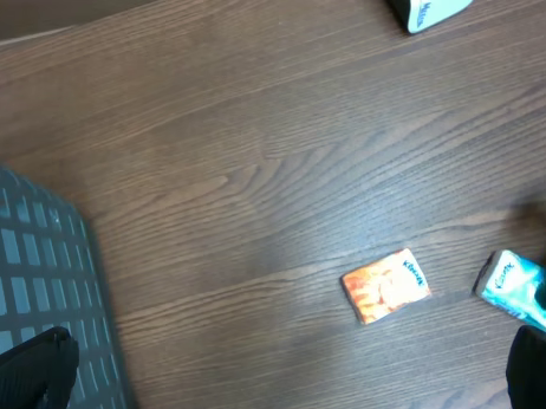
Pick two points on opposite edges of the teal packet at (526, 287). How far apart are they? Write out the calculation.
True size: about 5.3 cm
Edges: (513, 315), (538, 265)
Size in the image = sqrt((538 - 513)^2 + (315 - 265)^2) = 56 px
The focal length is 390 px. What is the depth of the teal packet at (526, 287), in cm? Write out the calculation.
Depth = focal length * true size / size in the image = 390 * 5.3 / 56 = 36.9 cm
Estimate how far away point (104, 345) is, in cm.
9.6
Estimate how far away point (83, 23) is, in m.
0.496
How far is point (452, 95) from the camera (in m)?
0.432
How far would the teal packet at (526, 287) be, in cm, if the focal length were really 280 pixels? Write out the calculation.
Depth = focal length * true size / size in the image = 280 * 5.3 / 56 = 26.5 cm
